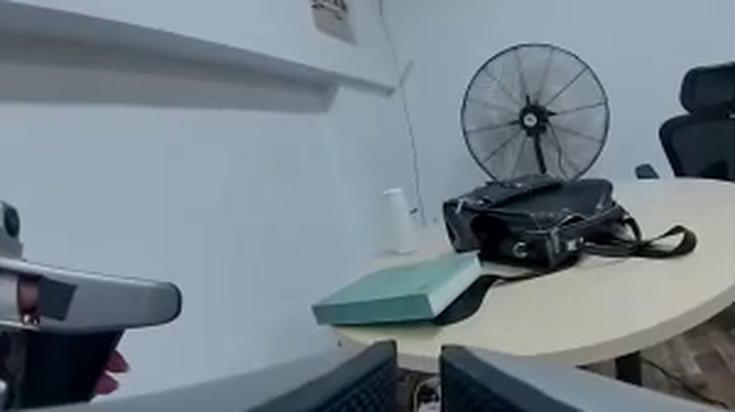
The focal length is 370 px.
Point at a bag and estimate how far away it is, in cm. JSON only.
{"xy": [542, 224], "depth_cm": 57.1}
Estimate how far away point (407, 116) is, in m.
2.352
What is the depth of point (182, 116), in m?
1.031
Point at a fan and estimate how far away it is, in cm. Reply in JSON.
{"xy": [535, 111], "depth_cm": 188.0}
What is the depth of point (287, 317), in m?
1.248
